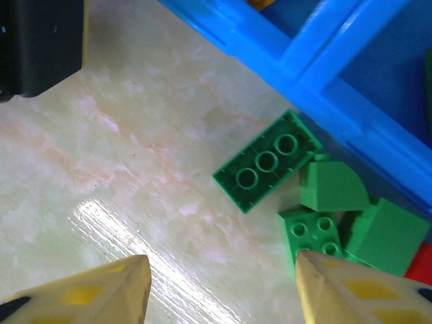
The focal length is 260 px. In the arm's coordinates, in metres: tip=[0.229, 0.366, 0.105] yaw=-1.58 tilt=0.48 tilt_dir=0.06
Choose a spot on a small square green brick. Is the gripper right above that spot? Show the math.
Small square green brick: pixel (310, 232)
Spot straight below the gripper: (226, 220)
Offset right in the picture ≈ 0.052 m
Offset up in the picture ≈ -0.006 m
Picture right, in the arm's axes = (cos(yaw), sin(yaw)) = (cos(-1.58), sin(-1.58)) = (-0.009, -1.000)
Picture up, in the arm's axes = (-sin(yaw), cos(yaw)) = (1.000, -0.009)
Move = offset right * picture right + offset up * picture up = 0.052 * (-0.009, -1.000) + (-0.006) * (1.000, -0.009) = (-0.006, -0.052) m
Goal = tip + move = (0.229, 0.366) + (-0.006, -0.052) = (0.223, 0.314) m
Distance to move = sqrt((-0.006)^2 + (-0.052)^2) = 0.052 m
Lined up (within 0.02 m)? 0.052 >= 0.02, so no
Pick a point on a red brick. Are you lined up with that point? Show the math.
Red brick: pixel (422, 263)
Spot straight below the gripper: (226, 220)
Offset right in the picture ≈ 0.113 m
Offset up in the picture ≈ -0.022 m
Picture right, in the arm's axes = (cos(yaw), sin(yaw)) = (cos(-1.58), sin(-1.58)) = (-0.009, -1.000)
Picture up, in the arm's axes = (-sin(yaw), cos(yaw)) = (1.000, -0.009)
Move = offset right * picture right + offset up * picture up = 0.113 * (-0.009, -1.000) + (-0.022) * (1.000, -0.009) = (-0.023, -0.113) m
Goal = tip + move = (0.229, 0.366) + (-0.023, -0.113) = (0.206, 0.253) m
Distance to move = sqrt((-0.023)^2 + (-0.113)^2) = 0.115 m
Lined up (within 0.02 m)? 0.115 >= 0.02, so no
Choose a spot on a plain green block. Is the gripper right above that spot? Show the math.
Plain green block: pixel (387, 236)
Spot straight below the gripper: (226, 220)
Offset right in the picture ≈ 0.094 m
Offset up in the picture ≈ -0.006 m
Picture right, in the arm's axes = (cos(yaw), sin(yaw)) = (cos(-1.58), sin(-1.58)) = (-0.009, -1.000)
Picture up, in the arm's axes = (-sin(yaw), cos(yaw)) = (1.000, -0.009)
Move = offset right * picture right + offset up * picture up = 0.094 * (-0.009, -1.000) + (-0.006) * (1.000, -0.009) = (-0.007, -0.094) m
Goal = tip + move = (0.229, 0.366) + (-0.007, -0.094) = (0.222, 0.272) m
Distance to move = sqrt((-0.007)^2 + (-0.094)^2) = 0.094 m
Lined up (within 0.02 m)? 0.094 >= 0.02, so no
